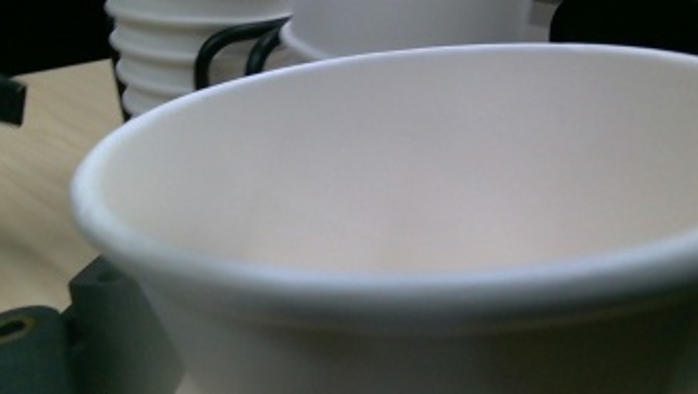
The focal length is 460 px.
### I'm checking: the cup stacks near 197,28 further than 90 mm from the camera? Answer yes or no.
Yes

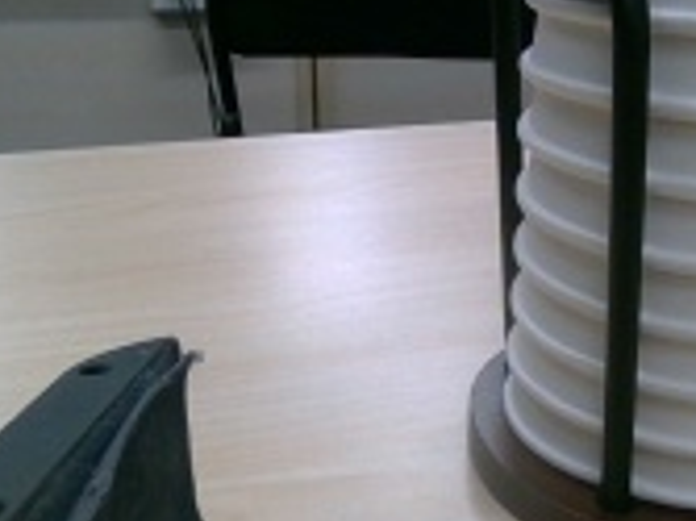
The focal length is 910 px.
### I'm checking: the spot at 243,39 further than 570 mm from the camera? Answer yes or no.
Yes

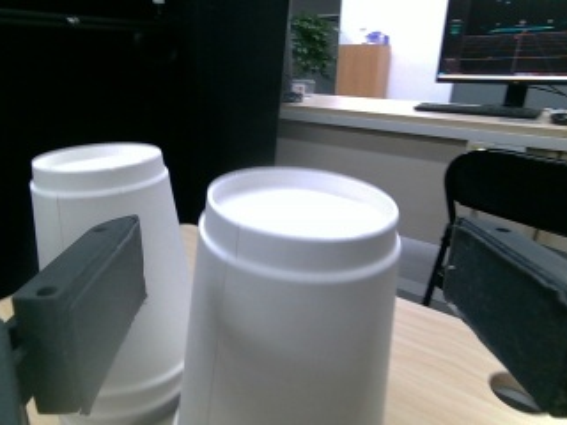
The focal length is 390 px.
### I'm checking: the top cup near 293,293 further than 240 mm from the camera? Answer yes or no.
No

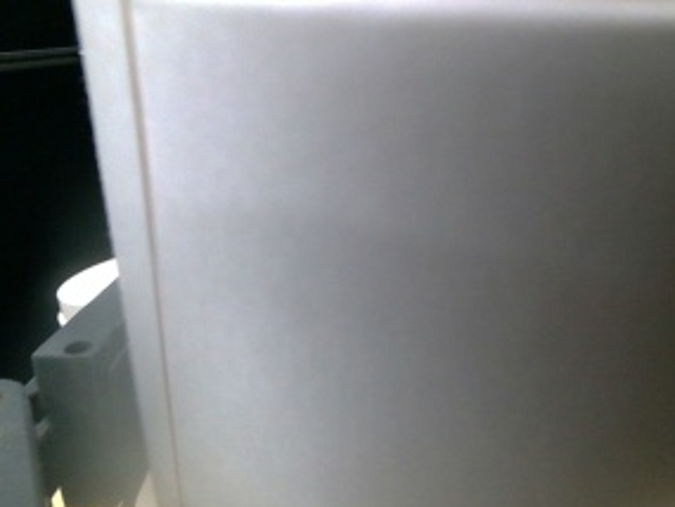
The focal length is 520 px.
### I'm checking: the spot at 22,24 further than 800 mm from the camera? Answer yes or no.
Yes

